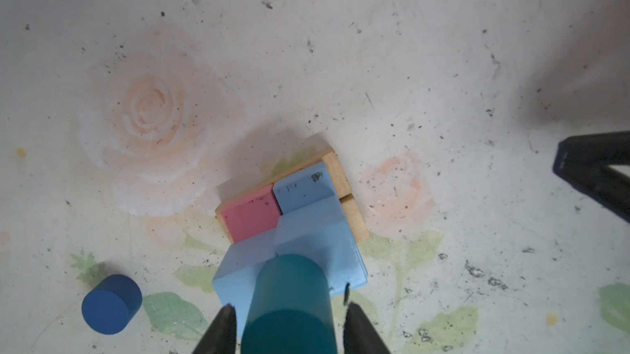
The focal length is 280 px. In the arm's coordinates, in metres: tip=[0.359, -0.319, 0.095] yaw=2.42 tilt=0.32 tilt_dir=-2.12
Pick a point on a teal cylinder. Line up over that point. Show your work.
Teal cylinder: pixel (289, 346)
Going straight down, the gripper lands at: (289, 325)
Gap right in the picture: about 0.000 m
Gap up in the picture: about 0.003 m
Picture right, in the arm's axes = (cos(yaw), sin(yaw)) = (cos(2.42), sin(2.42)) = (-0.751, 0.661)
Picture up, in the arm's axes = (-sin(yaw), cos(yaw)) = (-0.661, -0.751)
Move = gap right * picture right + gap up * picture up = 0.000 * (-0.751, 0.661) + 0.003 * (-0.661, -0.751) = (-0.002, -0.002) m
Target = tip + move = (0.359, -0.319) + (-0.002, -0.002) = (0.357, -0.321) m
Length of the move = sqrt((-0.002)^2 + (-0.002)^2) = 0.003 m
Already lined up (within 0.02 m)? 0.003 < 0.02, so yes
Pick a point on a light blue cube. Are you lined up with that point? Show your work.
Light blue cube: pixel (248, 255)
Going straight down, the gripper lands at: (289, 325)
Gap right in the picture: about -0.020 m
Gap up in the picture: about 0.009 m
Picture right, in the arm's axes = (cos(yaw), sin(yaw)) = (cos(2.42), sin(2.42)) = (-0.751, 0.661)
Picture up, in the arm's axes = (-sin(yaw), cos(yaw)) = (-0.661, -0.751)
Move = gap right * picture right + gap up * picture up = -0.020 * (-0.751, 0.661) + 0.009 * (-0.661, -0.751) = (0.009, -0.020) m
Target = tip + move = (0.359, -0.319) + (0.009, -0.020) = (0.368, -0.339) m
Length of the move = sqrt(0.009^2 + (-0.020)^2) = 0.022 m
Lined up (within 0.02 m)? 0.022 >= 0.02, so no
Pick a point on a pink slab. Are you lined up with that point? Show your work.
Pink slab: pixel (250, 216)
Going straight down, the gripper lands at: (289, 325)
Gap right in the picture: about -0.022 m
Gap up in the picture: about 0.019 m
Picture right, in the arm's axes = (cos(yaw), sin(yaw)) = (cos(2.42), sin(2.42)) = (-0.751, 0.661)
Picture up, in the arm's axes = (-sin(yaw), cos(yaw)) = (-0.661, -0.751)
Move = gap right * picture right + gap up * picture up = -0.022 * (-0.751, 0.661) + 0.019 * (-0.661, -0.751) = (0.004, -0.029) m
Target = tip + move = (0.359, -0.319) + (0.004, -0.029) = (0.363, -0.348) m
Length of the move = sqrt(0.004^2 + (-0.029)^2) = 0.029 m
Lined up (within 0.02 m)? 0.029 >= 0.02, so no
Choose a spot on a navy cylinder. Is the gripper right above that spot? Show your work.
Navy cylinder: pixel (113, 301)
Going straight down, the gripper lands at: (289, 325)
Gap right in the picture: about -0.111 m
Gap up in the picture: about -0.039 m (measured in the arm's xy plane; from this camera angle, the point appears above the landing spot)
Picture right, in the arm's axes = (cos(yaw), sin(yaw)) = (cos(2.42), sin(2.42)) = (-0.751, 0.661)
Picture up, in the arm's axes = (-sin(yaw), cos(yaw)) = (-0.661, -0.751)
Move = gap right * picture right + gap up * picture up = -0.111 * (-0.751, 0.661) + (-0.039) * (-0.661, -0.751) = (0.109, -0.044) m
Target = tip + move = (0.359, -0.319) + (0.109, -0.044) = (0.468, -0.363) m
Length of the move = sqrt(0.109^2 + (-0.044)^2) = 0.118 m
Lined up (within 0.02 m)? 0.118 >= 0.02, so no
